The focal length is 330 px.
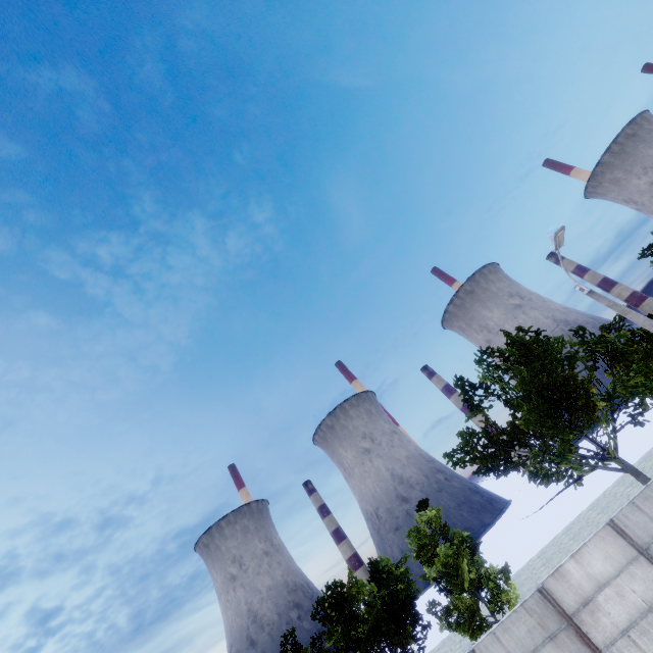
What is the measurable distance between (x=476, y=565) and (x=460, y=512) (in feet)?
217

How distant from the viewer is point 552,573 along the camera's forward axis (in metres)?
10.1

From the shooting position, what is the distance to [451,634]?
96.6 feet

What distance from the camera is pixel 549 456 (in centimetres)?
1345

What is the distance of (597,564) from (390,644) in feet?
42.2

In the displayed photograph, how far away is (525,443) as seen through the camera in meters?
15.4

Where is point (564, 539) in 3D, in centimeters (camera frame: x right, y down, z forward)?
(1966, 1755, 2694)

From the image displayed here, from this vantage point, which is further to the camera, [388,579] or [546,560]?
[546,560]

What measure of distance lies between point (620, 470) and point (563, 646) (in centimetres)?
731

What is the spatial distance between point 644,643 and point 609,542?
2301 millimetres

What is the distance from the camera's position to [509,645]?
32.0 feet

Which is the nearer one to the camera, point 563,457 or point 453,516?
point 563,457

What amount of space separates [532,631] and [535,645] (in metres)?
0.33

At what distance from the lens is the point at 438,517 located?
1661 cm

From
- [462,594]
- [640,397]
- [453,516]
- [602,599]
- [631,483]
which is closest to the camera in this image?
[602,599]

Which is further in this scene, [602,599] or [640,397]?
[640,397]

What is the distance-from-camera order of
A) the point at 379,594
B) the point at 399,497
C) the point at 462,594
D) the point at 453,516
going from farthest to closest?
the point at 399,497, the point at 453,516, the point at 379,594, the point at 462,594

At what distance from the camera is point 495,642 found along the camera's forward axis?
991 centimetres

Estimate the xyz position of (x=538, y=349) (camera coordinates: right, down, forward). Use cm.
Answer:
(955, 104, 1473)

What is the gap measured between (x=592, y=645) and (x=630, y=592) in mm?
1813

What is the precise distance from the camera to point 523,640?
9680 millimetres

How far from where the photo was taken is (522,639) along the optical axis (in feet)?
31.8

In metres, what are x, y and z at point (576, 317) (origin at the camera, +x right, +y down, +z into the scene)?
(60.32, -2.09, 78.62)
